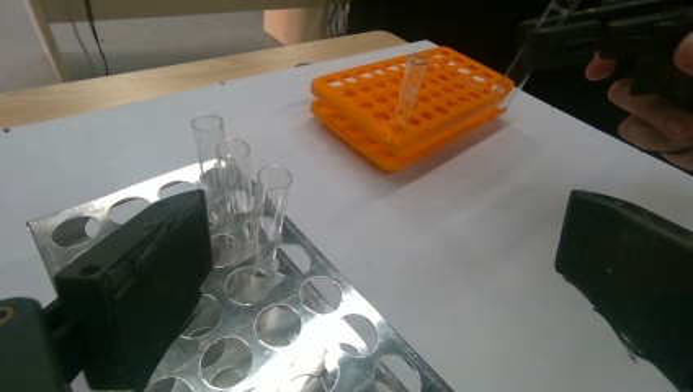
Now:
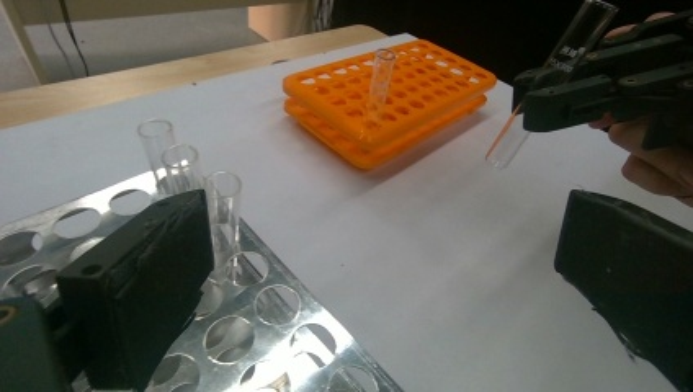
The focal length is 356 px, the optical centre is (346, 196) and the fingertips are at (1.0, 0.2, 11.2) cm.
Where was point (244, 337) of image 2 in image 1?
[289, 324]
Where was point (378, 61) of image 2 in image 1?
[409, 66]
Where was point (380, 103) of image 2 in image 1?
[406, 107]
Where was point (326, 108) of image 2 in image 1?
[353, 110]
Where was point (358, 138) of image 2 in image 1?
[385, 140]
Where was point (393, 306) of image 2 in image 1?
[419, 304]
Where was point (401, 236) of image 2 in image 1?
[425, 236]
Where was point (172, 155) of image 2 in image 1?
[225, 148]
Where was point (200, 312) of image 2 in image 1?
[248, 299]
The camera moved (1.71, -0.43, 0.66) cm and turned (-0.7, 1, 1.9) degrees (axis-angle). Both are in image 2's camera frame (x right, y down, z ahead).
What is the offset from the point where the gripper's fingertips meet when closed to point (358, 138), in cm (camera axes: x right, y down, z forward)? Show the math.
Same point in image 1: (385, 140)
Lens distortion: small
Without the rotation = (385, 140) rotated by (0.7, -1, -1.9) degrees = (377, 134)
Parallax in x = 377 - 358 = 19 px
Pixels from centre = 377 - 346 = 31 px
Depth = (focal length · move right - pixels from centre · move ahead) / parallax = (356 · 1.71 - 31 · 0.66) / 19 = (608.76 - 20.46) / 19 = 588.3 / 19 = 31.0 cm
Right of the camera = (x - centre x) · depth / focal length = (358 - 346) · 31.0 / 356 = 1.0 cm
Down from the camera = (y - centre y) · depth / focal length = (138 - 196) · 31.0 / 356 = -5.1 cm
From the fingertips = (right, down, depth) - fingertips = (1.0, -5.1, 31.0) - (1.0, 0.2, 11.2) = (0.0, -5.3, 19.8) cm
Would closing now pinch that exact spot? no
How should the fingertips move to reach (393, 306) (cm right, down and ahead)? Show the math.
Same point in image 1: (419, 304)
Lens distortion: small
Without the rotation = (419, 304) rotated by (0.7, -1, -1.9) degrees = (416, 297)
Parallax in x = 416 - 393 = 23 px
Pixels from centre = 416 - 346 = 70 px
Depth = (focal length · move right - pixels from centre · move ahead) / parallax = (356 · 1.71 - 70 · 0.66) / 23 = (608.76 - 46.2) / 23 = 562.56 / 23 = 24.5 cm
Right of the camera = (x - centre x) · depth / focal length = (393 - 346) · 24.5 / 356 = 3.2 cm
Down from the camera = (y - centre y) · depth / focal length = (306 - 196) · 24.5 / 356 = 7.6 cm
From the fingertips = (right, down, depth) - fingertips = (3.2, 7.6, 24.5) - (1.0, 0.2, 11.2) = (2.2, 7.4, 13.3) cm
Would closing now pinch that exact spot? no
